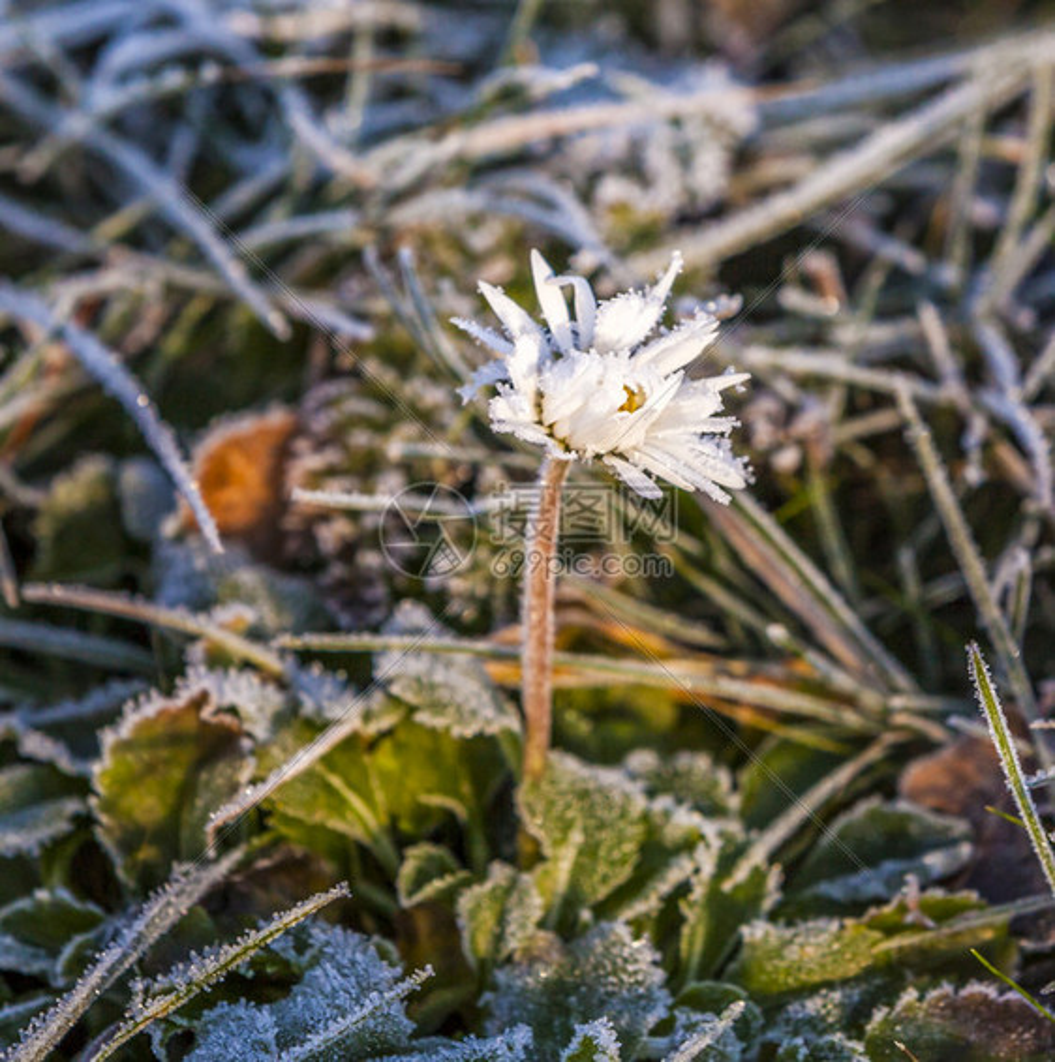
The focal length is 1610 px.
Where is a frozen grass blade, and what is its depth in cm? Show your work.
Location: (605, 674)
Edges: (278, 640), (875, 719)
Apparent size = √((875 - 278)² + (719 - 640)²) = 602 px
Actual size ≈ 4.5 cm
Distance = focal length · actual size / apparent size = 1610 · 4.5 / 602 = 12.0 cm
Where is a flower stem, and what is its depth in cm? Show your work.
Location: (539, 616)
Edges: (532, 777), (547, 458)
Apparent size = √((547 - 532)² + (777 - 458)²) = 319 px
Actual size ≈ 2.1 cm
Distance = focal length · actual size / apparent size = 1610 · 2.1 / 319 = 10.6 cm
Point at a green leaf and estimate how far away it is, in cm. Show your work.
Location: (385, 787)
Edges: (271, 798), (504, 775)
Apparent size = √((504 - 271)² + (798 - 775)²) = 234 px
Actual size ≈ 1.7 cm
Distance = focal length · actual size / apparent size = 1610 · 1.7 / 234 = 11.7 cm
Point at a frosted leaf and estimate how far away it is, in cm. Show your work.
Location: (164, 781)
Edges: (122, 879), (203, 689)
Apparent size = √((203 - 122)² + (879 - 689)²) = 207 px
Actual size ≈ 1.5 cm
Distance = focal length · actual size / apparent size = 1610 · 1.5 / 207 = 11.7 cm
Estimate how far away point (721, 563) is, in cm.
13.2
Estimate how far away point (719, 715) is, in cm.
12.7
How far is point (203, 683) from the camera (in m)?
0.113
